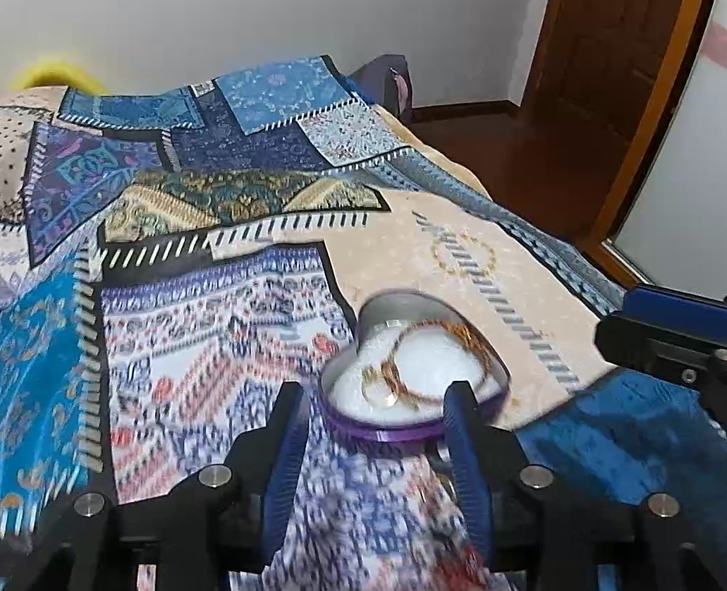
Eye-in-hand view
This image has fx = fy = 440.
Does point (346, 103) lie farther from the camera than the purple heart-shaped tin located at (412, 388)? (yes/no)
Yes.
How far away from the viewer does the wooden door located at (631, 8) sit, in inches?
48
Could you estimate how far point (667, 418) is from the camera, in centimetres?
21
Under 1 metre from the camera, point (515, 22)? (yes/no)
No.
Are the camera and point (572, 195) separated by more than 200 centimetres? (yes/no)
No.
